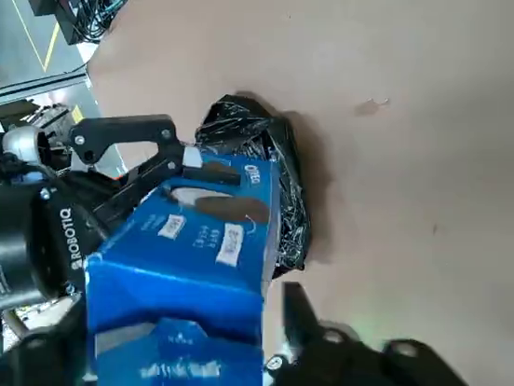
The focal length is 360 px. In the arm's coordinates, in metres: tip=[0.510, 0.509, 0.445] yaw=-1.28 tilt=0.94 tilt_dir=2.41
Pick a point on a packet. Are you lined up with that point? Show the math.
Packet: at (187, 274)
Going straight down, the gripper lands at: (510, 75)
Gap right in the image ≈ 0.030 m (measured parallel to the ground, though from here the point appears left of the landing spot)
Gap up in the image ≈ 0.053 m (measured parallel to the ground, though from here the point appears below the landing spot)
Image right, in the arm's axes = (cos(yaw), sin(yaw)) = (cos(-1.28), sin(-1.28)) = (0.287, -0.958)
Image up, in the arm's axes = (-sin(yaw), cos(yaw)) = (0.958, 0.287)
Move = gap right × image right + gap up × image up = 0.030 × (0.287, -0.958) + 0.053 × (0.958, 0.287) = (0.059, -0.014) m
Target = tip + move = (0.510, 0.509) + (0.059, -0.014) = (0.569, 0.495) m
Length of the move = √(0.059² + (-0.014)²) = 0.061 m
Lined up (within 0.02 m)? 0.061 ≥ 0.02, so no
